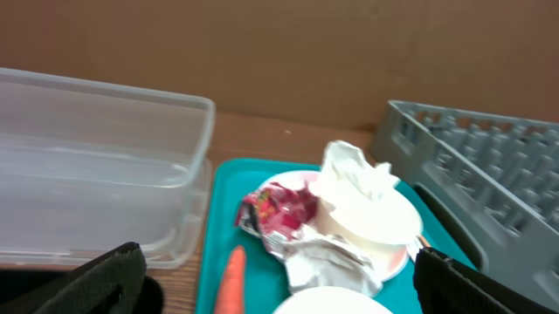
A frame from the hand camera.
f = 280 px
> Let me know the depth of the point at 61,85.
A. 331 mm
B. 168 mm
A. 331 mm
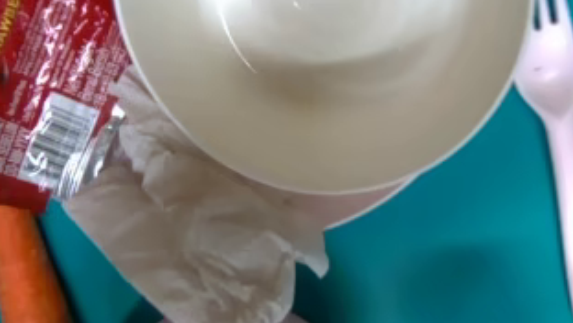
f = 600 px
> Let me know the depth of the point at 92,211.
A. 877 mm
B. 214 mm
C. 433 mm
B. 214 mm
